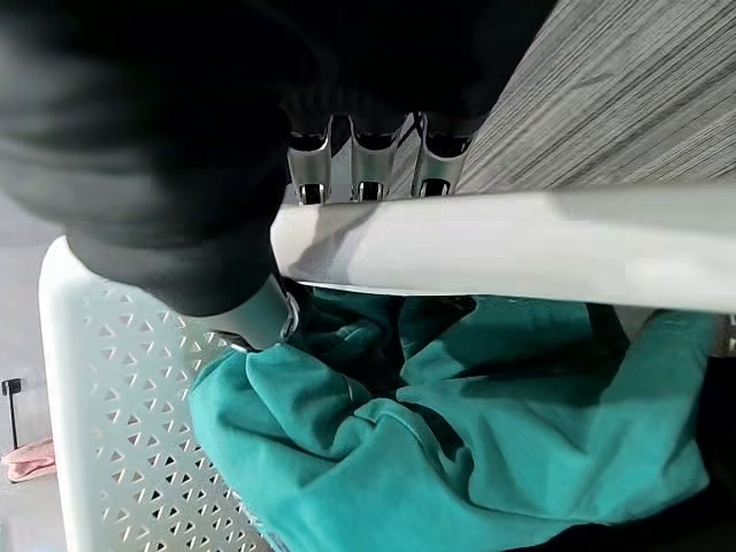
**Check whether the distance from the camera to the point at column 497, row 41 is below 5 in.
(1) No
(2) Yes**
(2)

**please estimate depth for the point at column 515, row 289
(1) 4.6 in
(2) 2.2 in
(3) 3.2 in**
(3)

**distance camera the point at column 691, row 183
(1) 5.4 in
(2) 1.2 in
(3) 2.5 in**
(3)

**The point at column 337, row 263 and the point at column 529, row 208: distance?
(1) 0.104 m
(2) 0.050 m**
(2)

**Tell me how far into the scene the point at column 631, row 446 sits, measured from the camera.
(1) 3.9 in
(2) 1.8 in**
(1)

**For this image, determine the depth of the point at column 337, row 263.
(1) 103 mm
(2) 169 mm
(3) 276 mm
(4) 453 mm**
(1)

